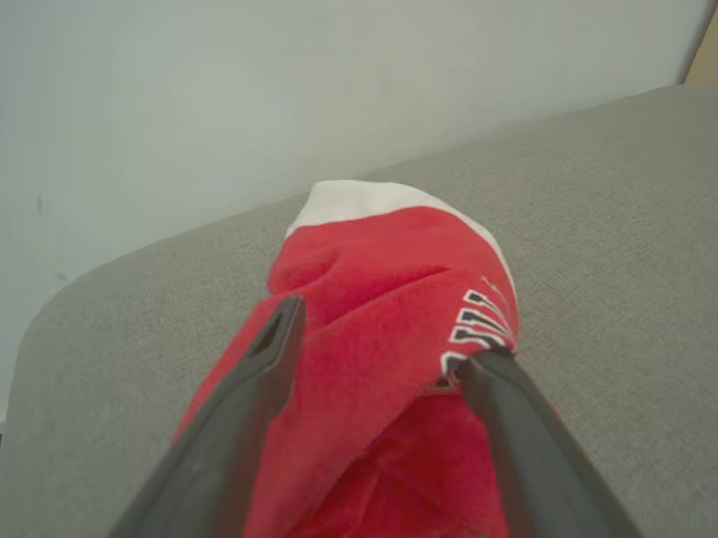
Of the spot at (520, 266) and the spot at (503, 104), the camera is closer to the spot at (520, 266).
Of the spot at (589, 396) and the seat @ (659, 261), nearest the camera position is the spot at (589, 396).
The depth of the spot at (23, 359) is 25.2 cm.
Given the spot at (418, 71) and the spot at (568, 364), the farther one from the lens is the spot at (418, 71).
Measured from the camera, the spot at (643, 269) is 21.3 cm away.
